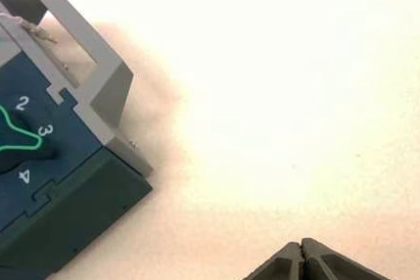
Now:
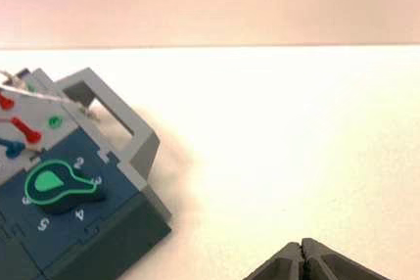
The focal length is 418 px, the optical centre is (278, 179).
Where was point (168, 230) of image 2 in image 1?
[148, 189]
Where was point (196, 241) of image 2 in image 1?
[183, 201]
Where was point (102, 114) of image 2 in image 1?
[55, 31]
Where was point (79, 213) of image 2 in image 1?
[24, 174]
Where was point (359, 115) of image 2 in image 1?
[394, 43]
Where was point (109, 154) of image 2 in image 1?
[62, 92]
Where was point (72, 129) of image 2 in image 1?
[13, 54]
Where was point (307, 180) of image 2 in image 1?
[325, 128]
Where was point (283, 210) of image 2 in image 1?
[293, 165]
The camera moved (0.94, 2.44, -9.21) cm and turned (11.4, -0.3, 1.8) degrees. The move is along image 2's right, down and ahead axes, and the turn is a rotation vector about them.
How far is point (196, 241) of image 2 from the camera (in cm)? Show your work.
Match in image 1: (183, 201)
Lens distortion: small
With the camera's turn undone = (183, 201) rotated by (-11.4, 0.3, -1.8) degrees = (184, 289)
Shift in y = 289 - 241 = 48 px
Pixels from centre = 289 - 179 = 110 px
Depth = (focal length · move down - pixels from centre · move ahead) / shift = (418 · 2.44 - 110 · (-9.21)) / 48 = (1019.92 - (-1013.1)) / 48 = 2033.02 / 48 = 42.4 cm
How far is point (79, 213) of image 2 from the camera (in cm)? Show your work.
Match in image 1: (24, 174)
Lens distortion: small
With the camera's turn undone = (24, 174) rotated by (-11.4, 0.3, -1.8) degrees = (23, 266)
Shift in x = 23 - 79 = -56 px
Pixels from centre = 23 - 278 = -255 px
Depth = (focal length · move right - pixels from centre · move ahead) / shift = (418 · 0.94 - (-255) · (-9.21)) / (-56) = (392.92 - 2348.55) / (-56) = -1955.63 / (-56) = 34.9 cm
